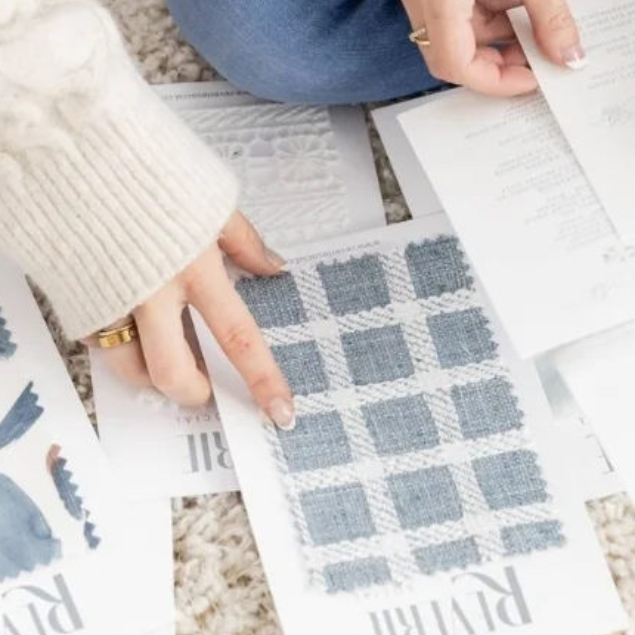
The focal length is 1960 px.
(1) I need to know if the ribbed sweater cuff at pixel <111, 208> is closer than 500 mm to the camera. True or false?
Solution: False
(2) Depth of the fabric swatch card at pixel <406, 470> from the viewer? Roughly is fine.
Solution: 90 cm
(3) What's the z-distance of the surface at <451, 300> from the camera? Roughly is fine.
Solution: 92 cm
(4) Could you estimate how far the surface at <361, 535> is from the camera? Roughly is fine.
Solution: 89 cm
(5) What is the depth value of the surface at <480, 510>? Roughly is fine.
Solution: 89 cm
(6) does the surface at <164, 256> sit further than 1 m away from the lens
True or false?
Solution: False
